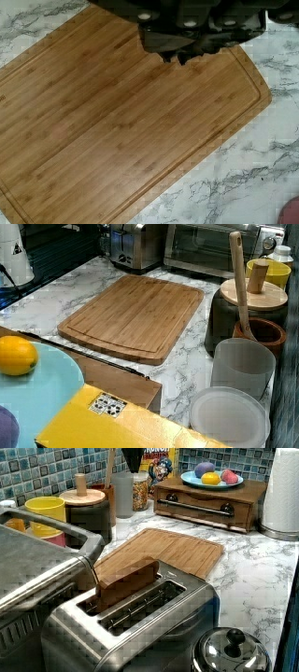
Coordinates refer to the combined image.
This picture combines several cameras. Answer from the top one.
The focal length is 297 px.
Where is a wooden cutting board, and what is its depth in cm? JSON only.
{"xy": [106, 120], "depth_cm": 43.6}
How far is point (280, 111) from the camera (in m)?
0.445
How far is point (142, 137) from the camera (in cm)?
43.0
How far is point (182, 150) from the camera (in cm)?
42.7
